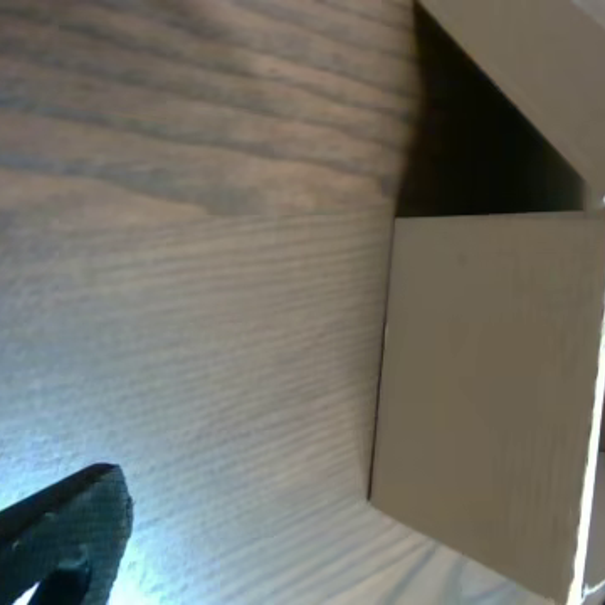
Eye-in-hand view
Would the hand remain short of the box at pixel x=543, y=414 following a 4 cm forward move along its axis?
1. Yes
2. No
1
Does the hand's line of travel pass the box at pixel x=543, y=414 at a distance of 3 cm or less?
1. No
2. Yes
1
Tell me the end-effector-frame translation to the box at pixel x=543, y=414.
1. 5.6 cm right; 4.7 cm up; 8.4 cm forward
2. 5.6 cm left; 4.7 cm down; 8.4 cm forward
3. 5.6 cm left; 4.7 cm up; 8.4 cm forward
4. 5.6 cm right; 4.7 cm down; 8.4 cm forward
4
